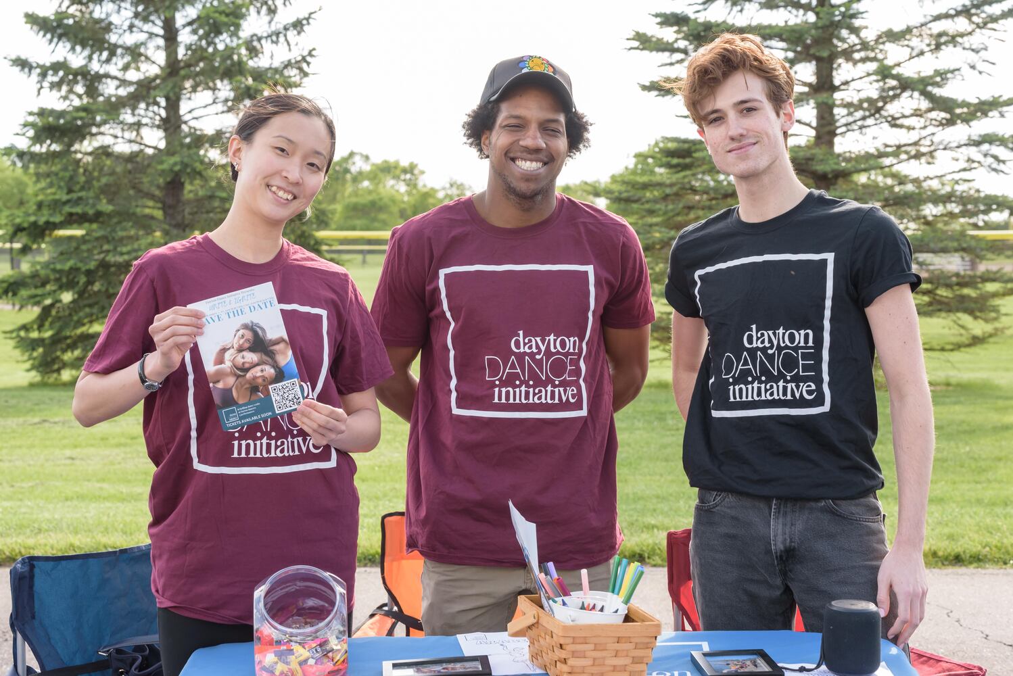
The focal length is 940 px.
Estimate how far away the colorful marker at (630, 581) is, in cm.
202.3
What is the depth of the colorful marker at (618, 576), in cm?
204.3
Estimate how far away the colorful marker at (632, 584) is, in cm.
199.5
